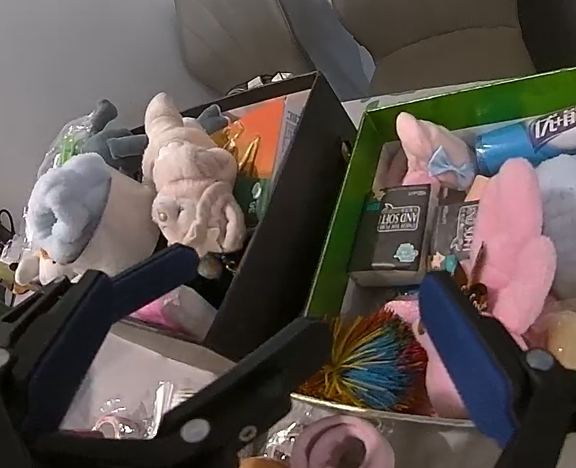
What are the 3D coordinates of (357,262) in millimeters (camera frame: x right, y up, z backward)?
(42, -18, -243)

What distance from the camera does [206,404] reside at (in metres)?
0.088

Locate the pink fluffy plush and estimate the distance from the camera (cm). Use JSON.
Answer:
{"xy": [516, 252], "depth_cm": 14.7}

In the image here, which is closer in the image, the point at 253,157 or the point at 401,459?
the point at 401,459

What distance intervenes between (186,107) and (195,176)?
115.2 centimetres

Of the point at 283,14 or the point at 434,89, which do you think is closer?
the point at 434,89

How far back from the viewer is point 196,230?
0.216 metres

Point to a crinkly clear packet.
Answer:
(135,404)

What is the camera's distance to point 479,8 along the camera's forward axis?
2.451 ft

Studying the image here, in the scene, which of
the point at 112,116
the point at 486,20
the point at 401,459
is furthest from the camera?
the point at 486,20

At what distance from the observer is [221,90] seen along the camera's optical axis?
1267 millimetres

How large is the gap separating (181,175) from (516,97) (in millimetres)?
218

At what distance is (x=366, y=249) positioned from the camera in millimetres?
244

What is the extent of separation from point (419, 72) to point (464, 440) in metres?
0.838

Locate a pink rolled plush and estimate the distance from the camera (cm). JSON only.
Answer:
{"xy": [345, 450], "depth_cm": 19.4}

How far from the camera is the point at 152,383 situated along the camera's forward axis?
0.341 meters

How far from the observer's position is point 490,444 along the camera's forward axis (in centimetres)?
17.9

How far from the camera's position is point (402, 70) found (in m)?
0.883

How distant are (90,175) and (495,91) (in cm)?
26.8

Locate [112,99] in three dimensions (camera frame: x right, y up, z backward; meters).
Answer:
(-0.523, 0.386, -1.058)
